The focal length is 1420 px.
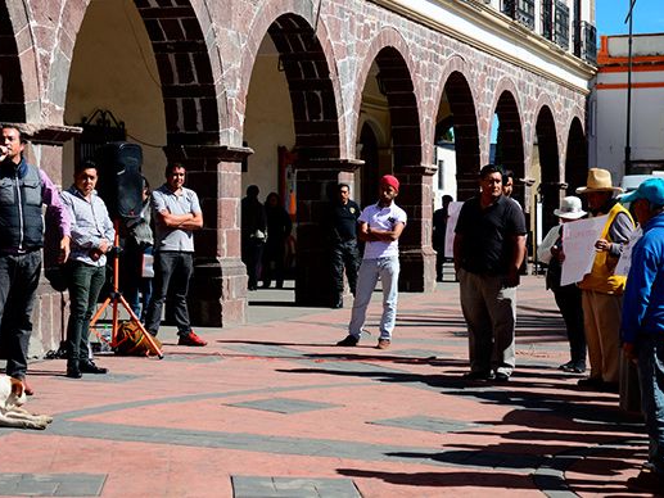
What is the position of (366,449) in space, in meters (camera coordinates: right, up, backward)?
(0.19, -1.08, -7.66)

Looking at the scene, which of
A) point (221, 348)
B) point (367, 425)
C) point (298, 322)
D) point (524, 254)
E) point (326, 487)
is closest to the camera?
point (326, 487)

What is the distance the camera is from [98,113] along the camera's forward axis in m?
21.5

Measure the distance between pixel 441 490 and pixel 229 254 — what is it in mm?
9345

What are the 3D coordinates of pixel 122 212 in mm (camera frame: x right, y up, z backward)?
(-1780, 311, -12085)

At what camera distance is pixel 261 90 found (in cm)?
2667

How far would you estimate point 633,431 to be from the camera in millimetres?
8650

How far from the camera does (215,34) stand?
50.6 feet

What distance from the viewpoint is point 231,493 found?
6.36 meters

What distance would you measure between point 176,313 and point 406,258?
1034 cm

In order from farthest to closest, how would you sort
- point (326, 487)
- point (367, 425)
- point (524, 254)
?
point (524, 254) > point (367, 425) > point (326, 487)

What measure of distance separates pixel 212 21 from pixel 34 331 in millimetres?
4893

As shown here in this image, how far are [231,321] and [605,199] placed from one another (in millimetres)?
5884

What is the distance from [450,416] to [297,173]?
10552 millimetres

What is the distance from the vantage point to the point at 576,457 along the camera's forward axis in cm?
766

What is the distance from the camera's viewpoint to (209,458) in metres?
7.20

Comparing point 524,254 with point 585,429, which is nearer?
point 585,429

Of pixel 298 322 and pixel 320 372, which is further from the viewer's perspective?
pixel 298 322

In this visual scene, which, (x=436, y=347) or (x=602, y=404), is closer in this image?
(x=602, y=404)

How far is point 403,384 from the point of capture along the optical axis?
422 inches

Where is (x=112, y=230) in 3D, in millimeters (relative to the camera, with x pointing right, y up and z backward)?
(-1731, 147, -11202)

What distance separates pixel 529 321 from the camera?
1773cm

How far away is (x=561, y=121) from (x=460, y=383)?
23952 millimetres
